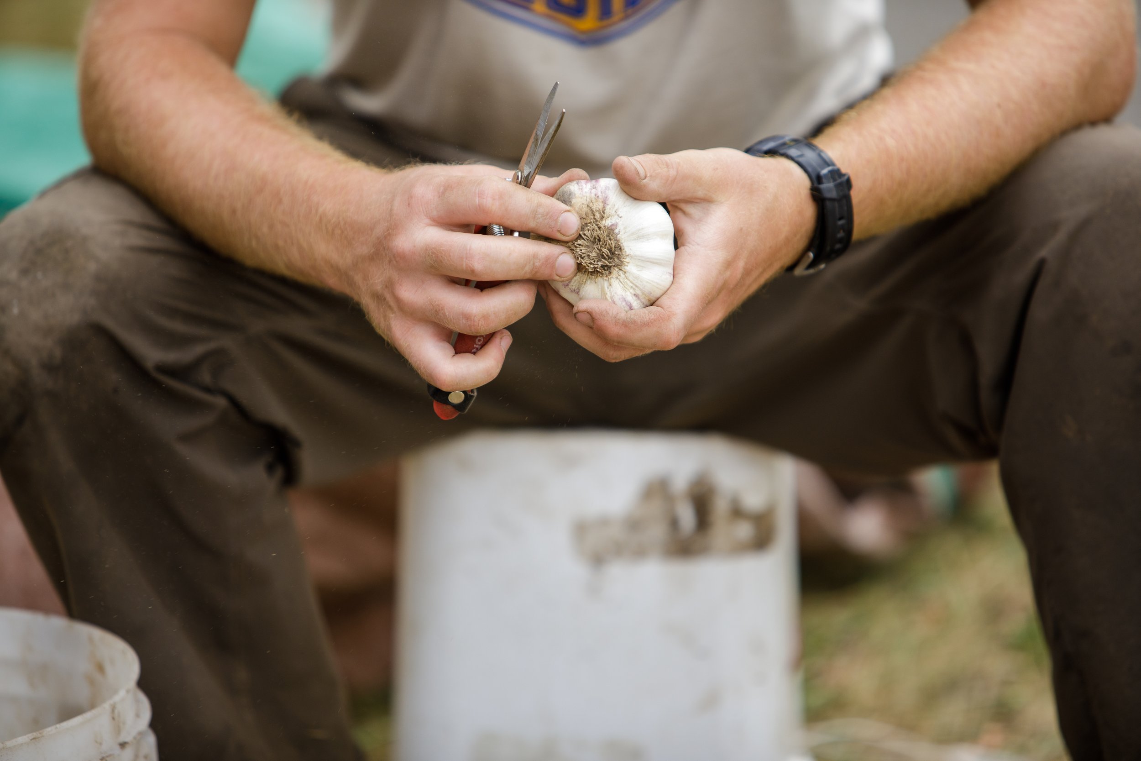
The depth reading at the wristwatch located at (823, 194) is 727 millimetres.
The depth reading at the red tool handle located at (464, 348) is 675 millimetres.
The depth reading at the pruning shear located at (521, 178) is 663 millimetres.
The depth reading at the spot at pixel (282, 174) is 747 millimetres.
